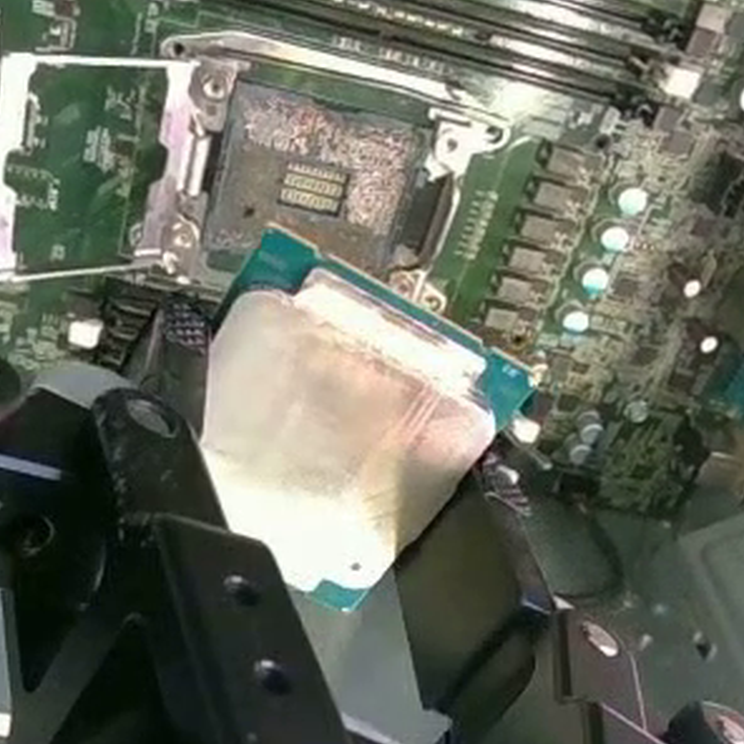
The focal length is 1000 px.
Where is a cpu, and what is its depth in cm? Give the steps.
Pixel: (338, 426)
Edge pixels: (209, 357), (446, 499)
Size in pixels = sqrt((446 - 209)^2 + (499 - 357)^2) = 276 px
Real size ≈ 3.9 cm
Depth = focal length * real size / size in pixels = 1000 * 3.9 / 276 = 14.1 cm
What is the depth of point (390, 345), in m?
0.137
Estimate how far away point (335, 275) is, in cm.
14.1
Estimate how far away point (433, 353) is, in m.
0.139
